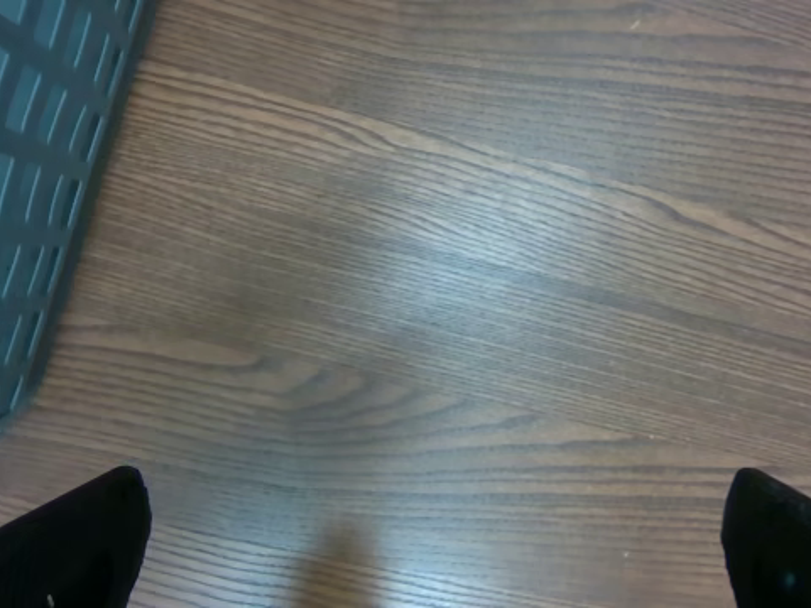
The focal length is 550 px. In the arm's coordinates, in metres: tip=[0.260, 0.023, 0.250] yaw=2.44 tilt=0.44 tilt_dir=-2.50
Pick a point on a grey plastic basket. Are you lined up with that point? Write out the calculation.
Grey plastic basket: pixel (7, 68)
Where the gripper would land: (383, 348)
Error right in the picture: about -0.143 m
Error up in the picture: about 0.118 m
Picture right, in the arm's axes = (cos(yaw), sin(yaw)) = (cos(2.44), sin(2.44)) = (-0.764, 0.645)
Picture up, in the arm's axes = (-sin(yaw), cos(yaw)) = (-0.645, -0.764)
Move = error right * picture right + error up * picture up = -0.143 * (-0.764, 0.645) + 0.118 * (-0.645, -0.764) = (0.033, -0.182) m
New position = tip + move = (0.260, 0.023) + (0.033, -0.182) = (0.293, -0.159) m
Distance to move = sqrt(0.033^2 + (-0.182)^2) = 0.185 m
Lined up (within 0.02 m)? 0.185 >= 0.02, so no
